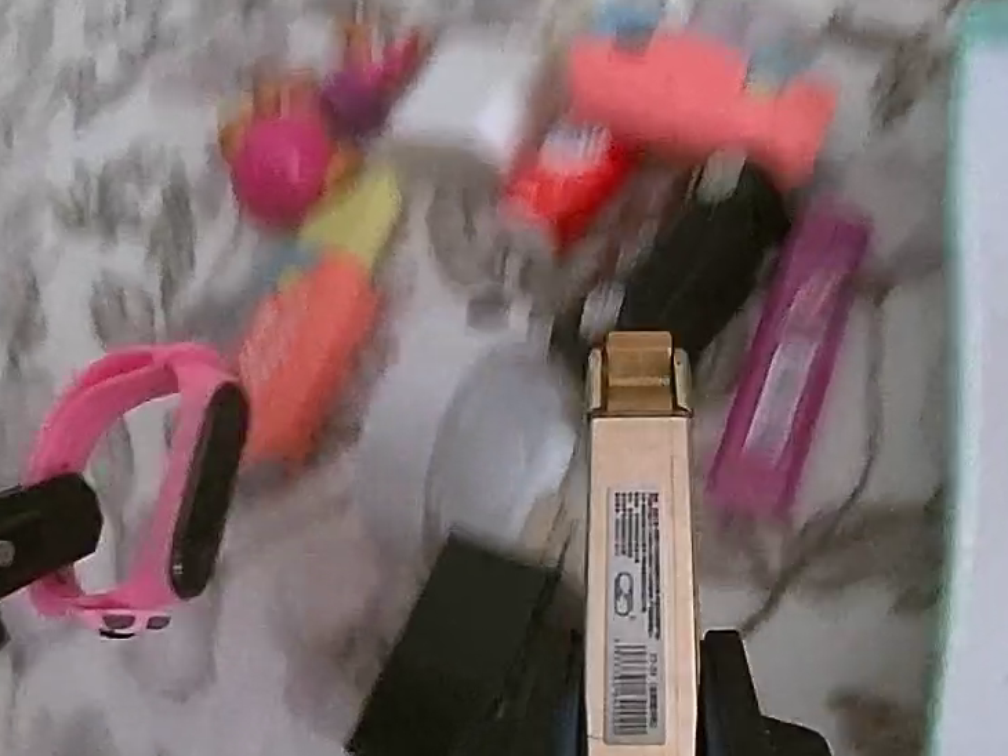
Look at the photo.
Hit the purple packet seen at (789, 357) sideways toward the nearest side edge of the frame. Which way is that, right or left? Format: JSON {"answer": "right"}
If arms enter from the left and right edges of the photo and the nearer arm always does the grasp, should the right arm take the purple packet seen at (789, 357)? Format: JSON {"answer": "yes"}
